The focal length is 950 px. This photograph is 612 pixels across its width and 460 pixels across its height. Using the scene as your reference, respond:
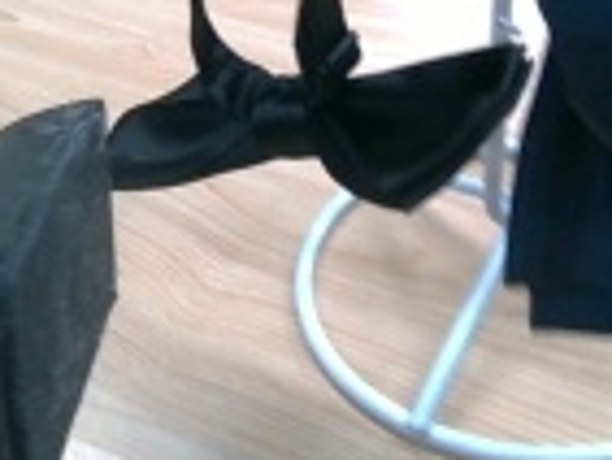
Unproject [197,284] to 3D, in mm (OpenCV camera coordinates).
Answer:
(-34, 16, 301)

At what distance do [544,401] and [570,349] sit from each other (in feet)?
0.069

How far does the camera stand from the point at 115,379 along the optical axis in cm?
27.4

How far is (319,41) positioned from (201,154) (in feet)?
0.118

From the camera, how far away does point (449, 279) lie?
29.6 centimetres

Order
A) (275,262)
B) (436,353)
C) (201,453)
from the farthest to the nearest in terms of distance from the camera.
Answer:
1. (275,262)
2. (436,353)
3. (201,453)

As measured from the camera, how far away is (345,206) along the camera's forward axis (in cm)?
32.1

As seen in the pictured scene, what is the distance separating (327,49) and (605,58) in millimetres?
50

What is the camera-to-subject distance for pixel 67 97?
1.281 ft

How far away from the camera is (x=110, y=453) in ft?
0.834

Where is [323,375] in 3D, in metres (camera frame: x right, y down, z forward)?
(0.005, 0.040, 0.269)

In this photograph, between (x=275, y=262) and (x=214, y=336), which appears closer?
(x=214, y=336)

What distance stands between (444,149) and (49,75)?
283 mm

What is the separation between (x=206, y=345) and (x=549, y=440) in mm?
99

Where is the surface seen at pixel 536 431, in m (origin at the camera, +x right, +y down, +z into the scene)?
(0.059, 0.051, 0.251)

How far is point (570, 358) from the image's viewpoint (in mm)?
268

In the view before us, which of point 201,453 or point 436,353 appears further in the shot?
point 436,353

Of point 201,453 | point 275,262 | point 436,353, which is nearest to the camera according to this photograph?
point 201,453

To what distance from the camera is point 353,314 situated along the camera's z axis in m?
0.287

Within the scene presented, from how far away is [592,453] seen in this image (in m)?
0.239

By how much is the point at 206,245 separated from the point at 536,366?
0.113 metres

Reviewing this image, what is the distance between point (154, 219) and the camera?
0.327 m
